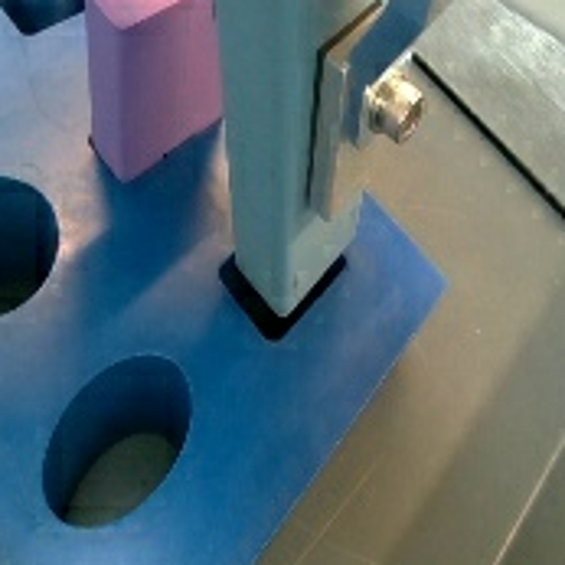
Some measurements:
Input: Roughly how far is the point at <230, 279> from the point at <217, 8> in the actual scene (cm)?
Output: Around 7.1 cm, point to point.
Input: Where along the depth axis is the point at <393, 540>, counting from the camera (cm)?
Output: The depth is 20.1 cm.
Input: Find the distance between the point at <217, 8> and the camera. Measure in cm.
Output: It's about 12.2 cm away.
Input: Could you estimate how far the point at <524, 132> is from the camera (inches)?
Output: Approximately 12.3 in.
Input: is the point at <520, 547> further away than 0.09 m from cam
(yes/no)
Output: yes
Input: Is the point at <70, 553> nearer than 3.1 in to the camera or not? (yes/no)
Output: no
